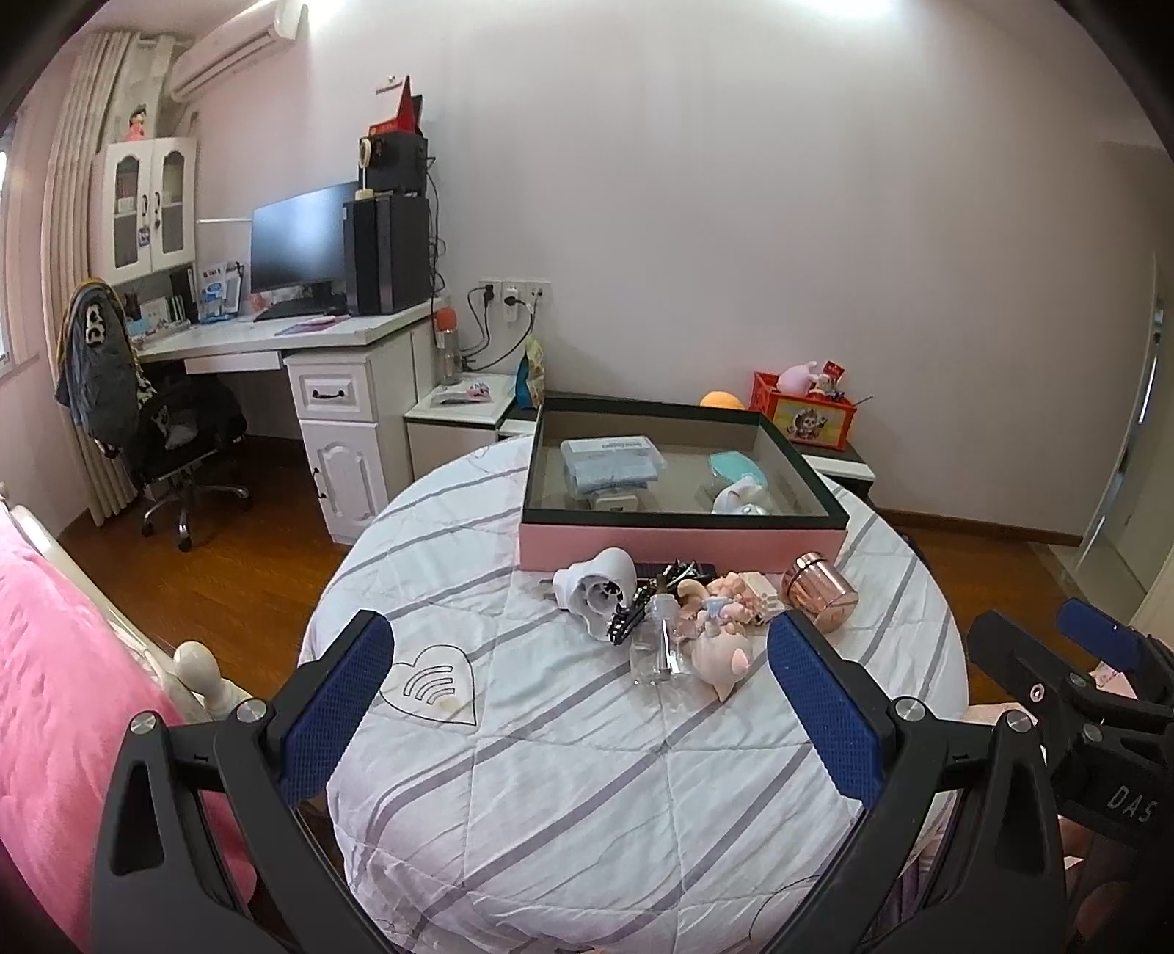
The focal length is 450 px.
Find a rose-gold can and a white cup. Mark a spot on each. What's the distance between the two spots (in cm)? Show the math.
Rose-gold can: at (819, 591), depth ≈ 29.5 cm
White cup: at (594, 587), depth ≈ 31.4 cm
Difference across the image ≈ 16.8 cm
Depth difference = 31.4 − 29.5 = 1.9 cm
Distance = √(difference across the image² + depth difference²) = √(16.8² + 1.9²) = 16.9 cm
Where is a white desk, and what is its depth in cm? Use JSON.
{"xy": [322, 344], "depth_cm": 103.5}
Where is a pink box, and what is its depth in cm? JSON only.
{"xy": [682, 543], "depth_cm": 34.5}
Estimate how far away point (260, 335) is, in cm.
109.2
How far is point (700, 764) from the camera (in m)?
0.215
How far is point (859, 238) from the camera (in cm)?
115.7
